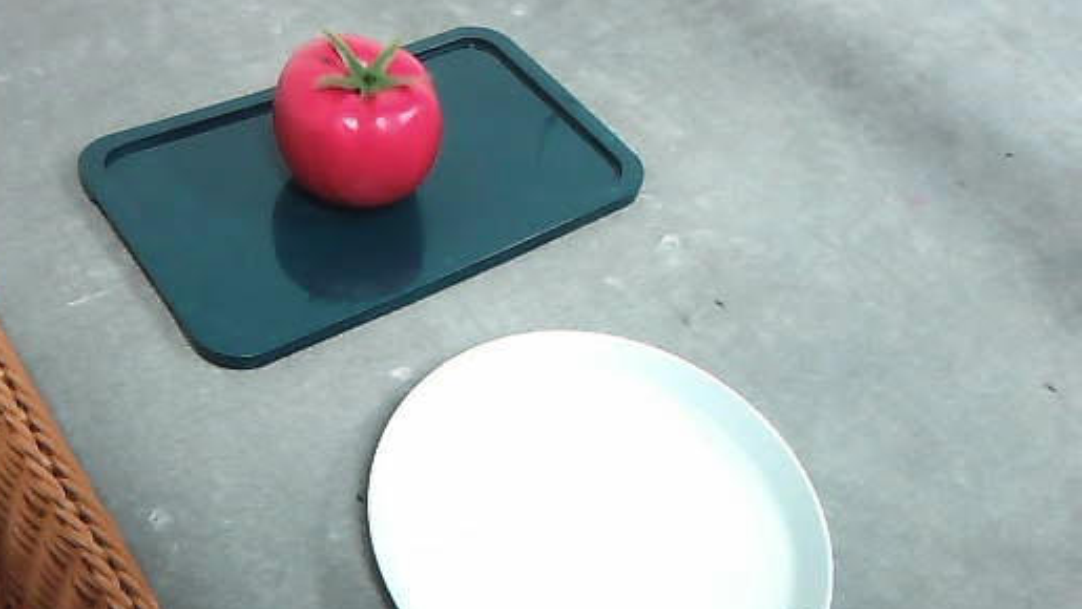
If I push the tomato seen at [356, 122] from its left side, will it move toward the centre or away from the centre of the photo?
Toward the centre
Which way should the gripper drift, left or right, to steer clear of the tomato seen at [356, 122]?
Right
